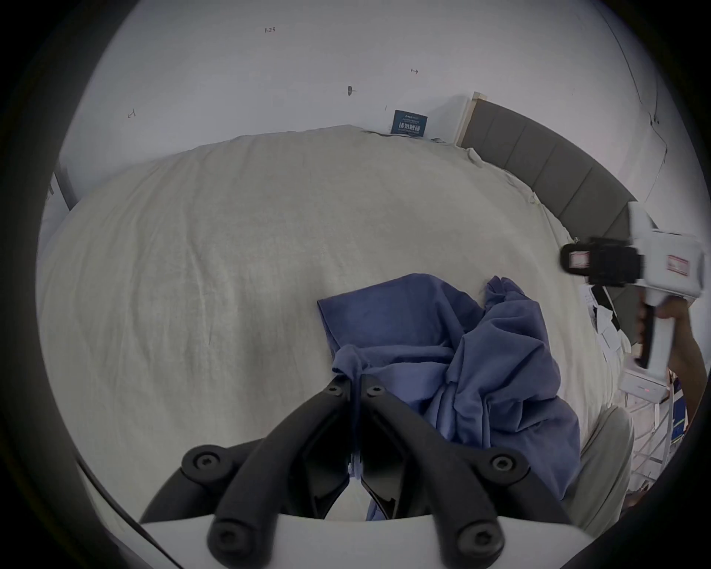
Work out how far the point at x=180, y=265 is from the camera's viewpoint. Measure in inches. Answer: 8.4 inches
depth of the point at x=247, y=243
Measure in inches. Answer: 9.9 inches
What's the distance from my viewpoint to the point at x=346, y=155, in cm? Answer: 47.6 centimeters
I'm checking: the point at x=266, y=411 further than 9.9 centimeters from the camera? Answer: Yep
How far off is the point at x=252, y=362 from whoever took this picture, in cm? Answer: 17.2 centimeters
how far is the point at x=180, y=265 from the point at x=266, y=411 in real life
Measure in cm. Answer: 21.5 centimeters
